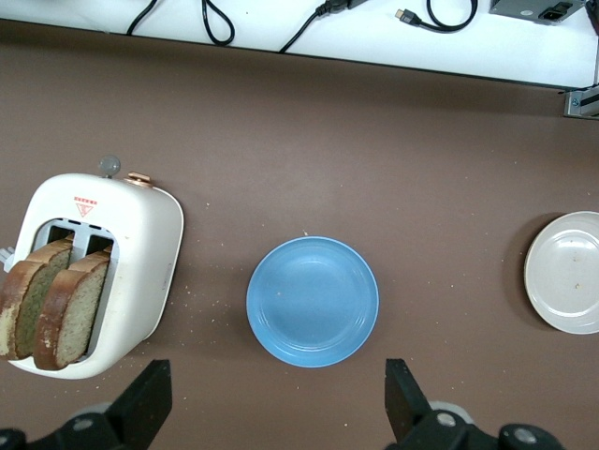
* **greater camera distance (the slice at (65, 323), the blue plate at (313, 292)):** The blue plate.
